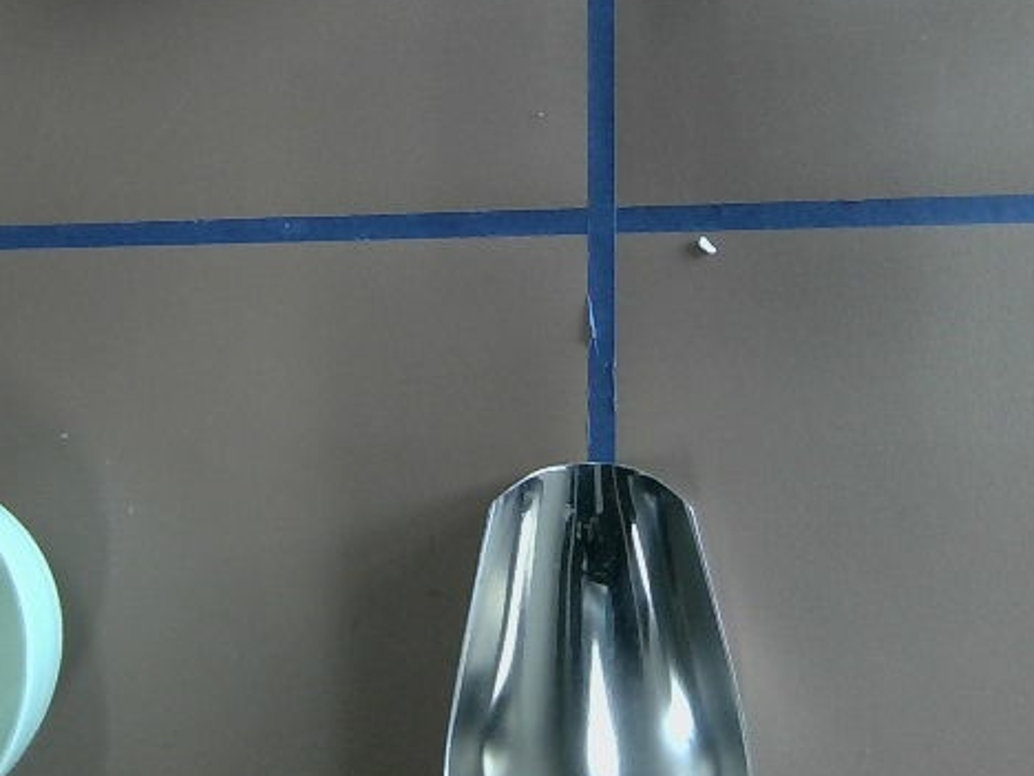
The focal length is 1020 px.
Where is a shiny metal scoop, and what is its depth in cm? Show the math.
Pixel: (597, 712)
Endpoints: (465, 649), (725, 649)
Apparent size = 725 − 465 = 260 px
Actual size ≈ 8.7 cm
Distance from the camera = focal length × actual size ÷ apparent size = 1020 × 8.7 ÷ 260 = 34.1 cm
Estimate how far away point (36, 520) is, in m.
0.409
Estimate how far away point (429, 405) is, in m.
0.385
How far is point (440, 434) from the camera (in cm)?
38.3
